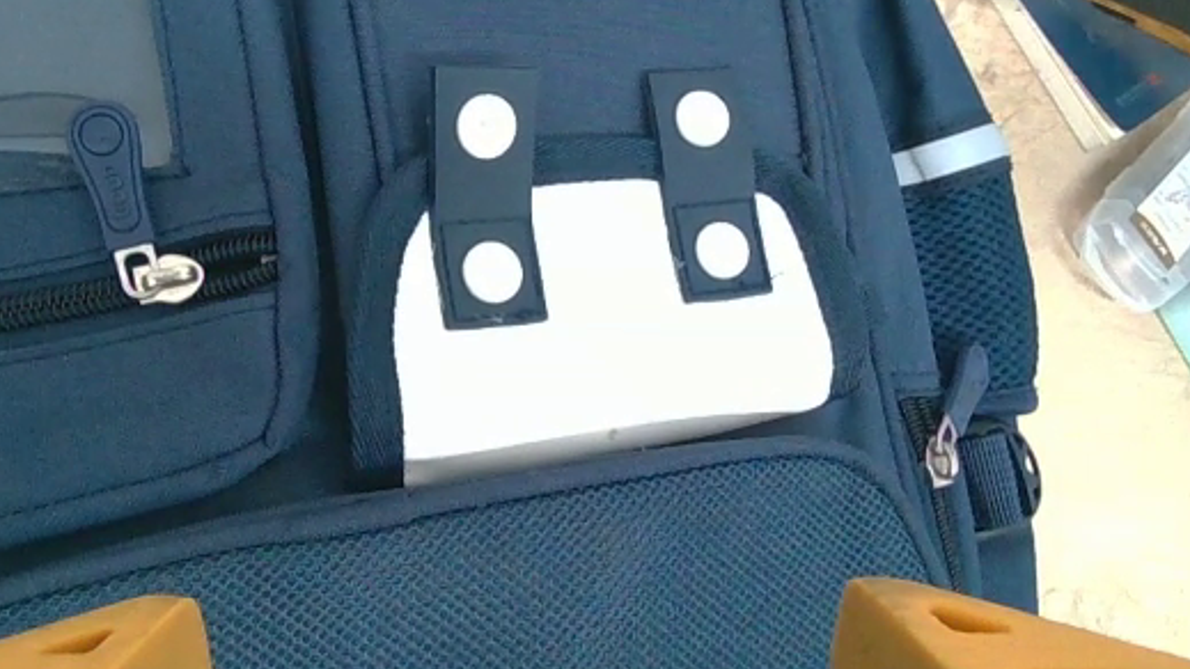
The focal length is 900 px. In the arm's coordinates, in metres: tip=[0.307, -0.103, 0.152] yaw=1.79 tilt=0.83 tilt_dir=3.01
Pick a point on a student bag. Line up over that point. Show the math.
Student bag: at (560, 53)
Going straight down, the gripper lands at: (354, 606)
Offset right in the picture ~ 0.040 m
Offset up in the picture ~ 0.125 m
Picture right, in the arm's axes = (cos(yaw), sin(yaw)) = (cos(1.79), sin(1.79)) = (-0.217, 0.976)
Picture up, in the arm's axes = (-sin(yaw), cos(yaw)) = (-0.976, -0.217)
Move = offset right * picture right + offset up * picture up = 0.040 * (-0.217, 0.976) + 0.125 * (-0.976, -0.217) = (-0.131, 0.012) m
New position = tip + move = (0.307, -0.103) + (-0.131, 0.012) = (0.176, -0.091) m
Length of the move = sqrt((-0.131)**2 + 0.012**2) = 0.132 m
Lined up before the move (within 0.02 m)? 0.132 >= 0.02, so no
